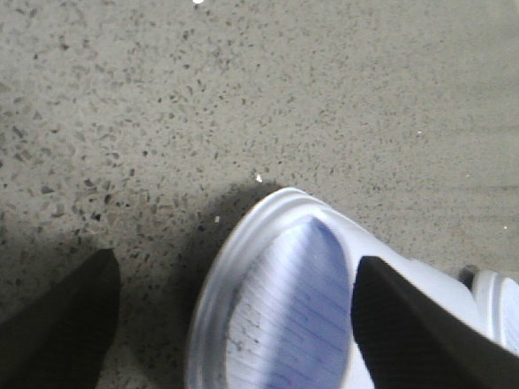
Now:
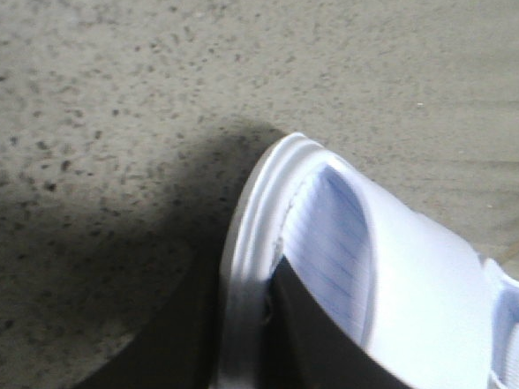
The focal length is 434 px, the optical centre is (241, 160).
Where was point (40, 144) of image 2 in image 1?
[87, 181]
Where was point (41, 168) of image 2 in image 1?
[88, 201]
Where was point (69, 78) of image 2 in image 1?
[107, 128]
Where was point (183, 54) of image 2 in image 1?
[197, 102]
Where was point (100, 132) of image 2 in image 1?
[133, 170]
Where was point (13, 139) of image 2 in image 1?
[66, 179]
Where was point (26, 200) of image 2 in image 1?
[78, 228]
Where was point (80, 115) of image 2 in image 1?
[117, 156]
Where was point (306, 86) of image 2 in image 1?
[308, 121]
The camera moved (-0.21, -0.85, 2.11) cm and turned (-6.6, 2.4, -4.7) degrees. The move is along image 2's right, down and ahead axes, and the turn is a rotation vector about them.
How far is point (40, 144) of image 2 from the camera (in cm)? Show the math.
In image 1: (87, 181)
Lens distortion: small
Without the rotation = (87, 181) rotated by (6.6, -2.4, 4.7) degrees = (67, 117)
Parallax in x = 67 - 40 = 27 px
Pixels from centre = 67 - 241 = -174 px
Depth = (focal length * move right - pixels from centre * move ahead) / parallax = (434 * (-0.21) - (-174) * 2.11) / 27 = (-91.14 - (-367.14)) / 27 = 276 / 27 = 10.2 cm
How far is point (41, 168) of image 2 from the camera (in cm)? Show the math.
In image 1: (88, 201)
Lens distortion: small
Without the rotation = (88, 201) rotated by (6.6, -2.4, 4.7) degrees = (67, 138)
Parallax in y = 138 - 168 = -30 px
Pixels from centre = 138 - 160 = -22 px
Depth = (focal length * move down - pixels from centre * move ahead) / parallax = (434 * (-0.85) - (-22) * 2.11) / (-30) = (-368.9 - (-46.42)) / (-30) = -322.48 / (-30) = 10.7 cm
